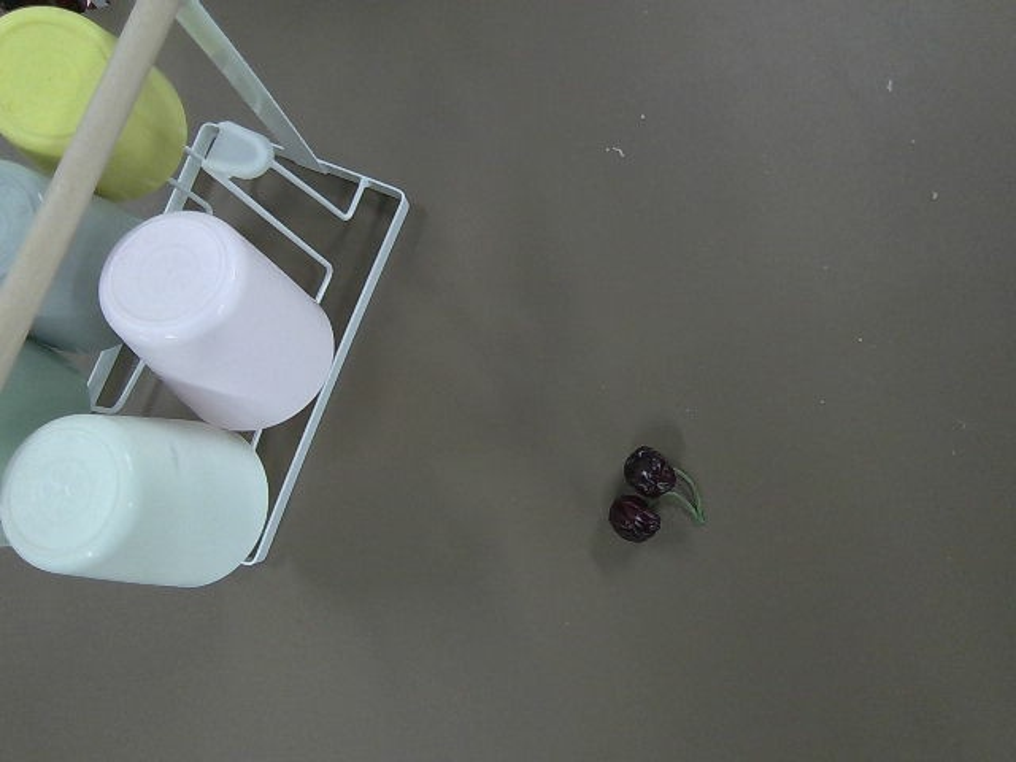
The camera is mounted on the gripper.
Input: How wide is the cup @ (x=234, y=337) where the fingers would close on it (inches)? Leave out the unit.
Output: 2.4
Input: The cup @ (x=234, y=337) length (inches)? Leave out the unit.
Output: 3.9
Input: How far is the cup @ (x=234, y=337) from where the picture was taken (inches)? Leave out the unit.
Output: 11.0
